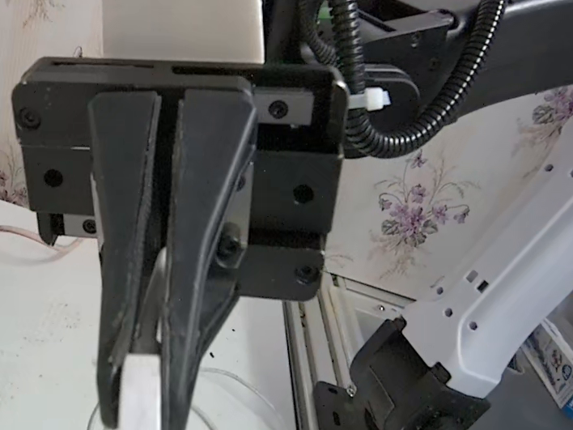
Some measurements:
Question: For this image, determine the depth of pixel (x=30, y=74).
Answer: 151 mm

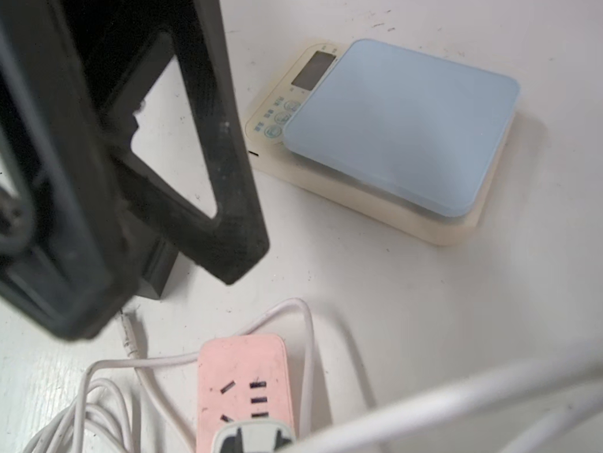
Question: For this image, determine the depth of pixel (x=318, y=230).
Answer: 262 mm

